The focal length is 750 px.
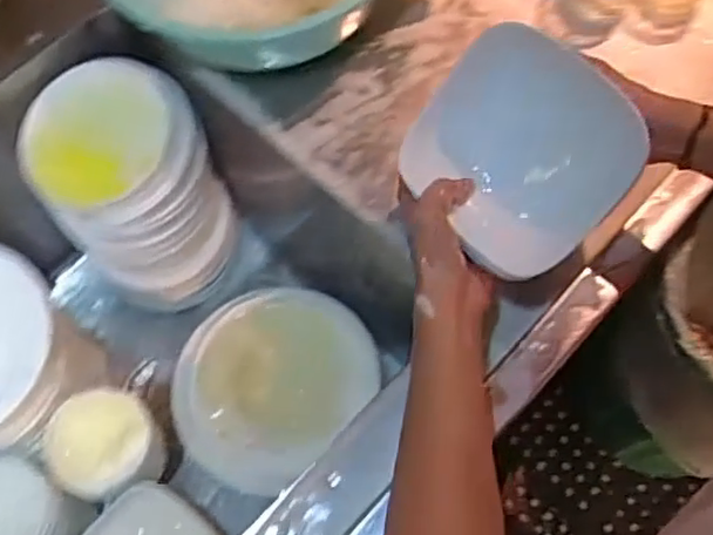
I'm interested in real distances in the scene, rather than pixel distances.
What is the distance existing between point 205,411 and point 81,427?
0.135m

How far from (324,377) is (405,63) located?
36.2cm

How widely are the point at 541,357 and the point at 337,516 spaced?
0.704 ft

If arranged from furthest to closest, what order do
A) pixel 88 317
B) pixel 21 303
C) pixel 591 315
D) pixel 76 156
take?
pixel 88 317 → pixel 21 303 → pixel 76 156 → pixel 591 315

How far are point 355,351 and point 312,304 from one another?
0.281ft

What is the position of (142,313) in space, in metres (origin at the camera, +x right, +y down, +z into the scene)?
(-0.298, 0.065, 1.051)

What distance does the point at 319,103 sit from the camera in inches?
30.70

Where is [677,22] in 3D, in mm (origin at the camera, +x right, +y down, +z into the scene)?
(345, -263, 811)

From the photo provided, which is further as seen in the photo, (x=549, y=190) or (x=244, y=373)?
(x=244, y=373)

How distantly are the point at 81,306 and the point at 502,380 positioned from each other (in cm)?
66.5

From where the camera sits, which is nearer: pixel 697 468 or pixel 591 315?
pixel 591 315

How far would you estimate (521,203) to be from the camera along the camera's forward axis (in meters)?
0.570

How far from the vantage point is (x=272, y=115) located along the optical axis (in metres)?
0.810

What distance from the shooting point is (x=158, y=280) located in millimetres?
982

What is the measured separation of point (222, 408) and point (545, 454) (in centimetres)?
82.5

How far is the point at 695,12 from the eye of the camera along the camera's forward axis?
803 mm

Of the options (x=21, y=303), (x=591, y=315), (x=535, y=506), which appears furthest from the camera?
(x=535, y=506)

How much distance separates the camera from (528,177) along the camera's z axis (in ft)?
1.854

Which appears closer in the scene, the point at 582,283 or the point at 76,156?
the point at 582,283

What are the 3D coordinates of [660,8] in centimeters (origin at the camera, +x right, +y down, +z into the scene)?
(32.7, -27.8, 81.1)

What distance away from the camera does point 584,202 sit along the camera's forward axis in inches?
21.74

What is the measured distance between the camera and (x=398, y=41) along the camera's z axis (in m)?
0.810

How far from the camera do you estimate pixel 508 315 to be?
0.700 m
